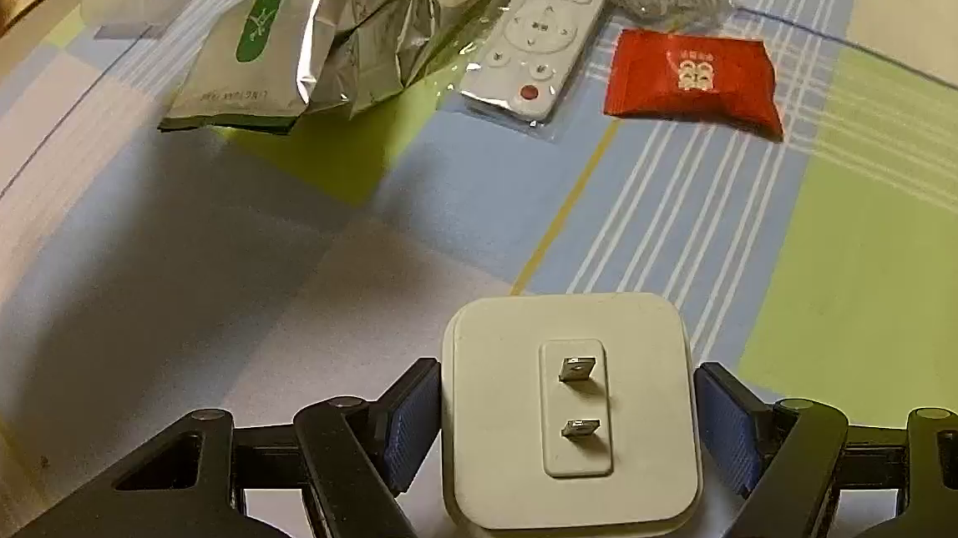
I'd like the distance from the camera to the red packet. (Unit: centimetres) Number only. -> 23.6
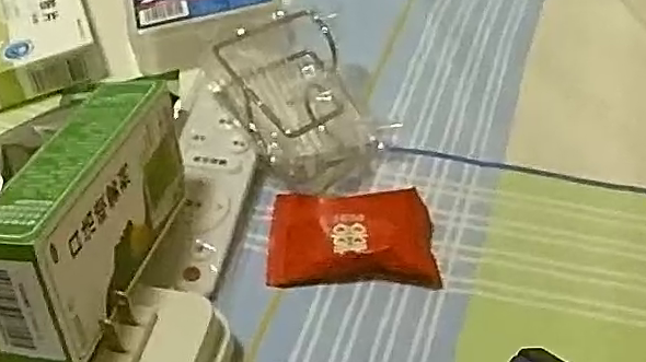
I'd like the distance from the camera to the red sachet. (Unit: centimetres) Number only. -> 33.2
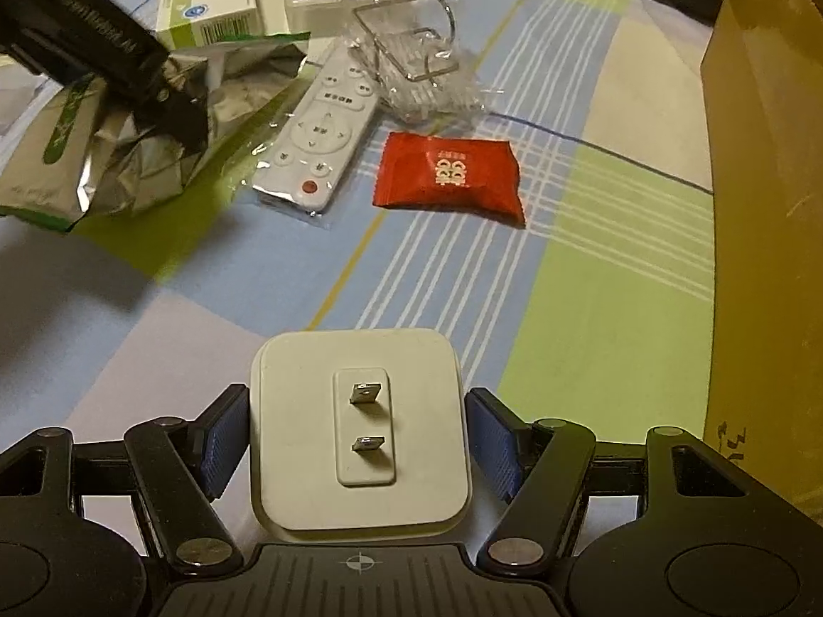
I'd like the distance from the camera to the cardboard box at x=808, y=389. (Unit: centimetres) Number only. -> 10.8
